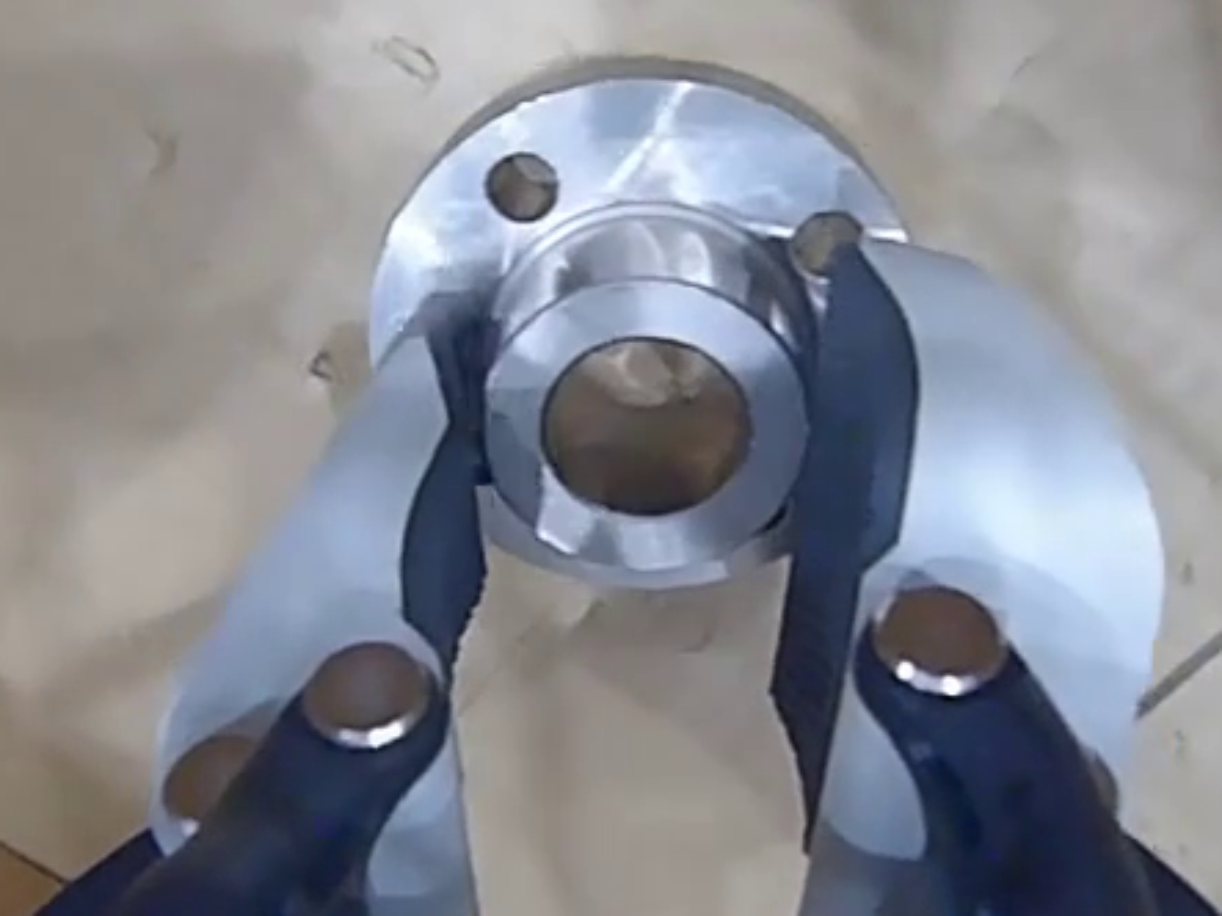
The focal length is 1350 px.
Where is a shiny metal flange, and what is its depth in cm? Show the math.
Location: (633, 379)
Opposite edges: (518, 552), (705, 77)
Size in the image = √((705 - 518)² + (552 - 77)²) = 510 px
Physical size ≈ 5.2 cm
Distance = focal length × physical size / size in the image = 1350 × 5.2 / 510 = 13.8 cm
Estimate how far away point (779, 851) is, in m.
0.169
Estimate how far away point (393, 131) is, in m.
0.138
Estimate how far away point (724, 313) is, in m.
0.128
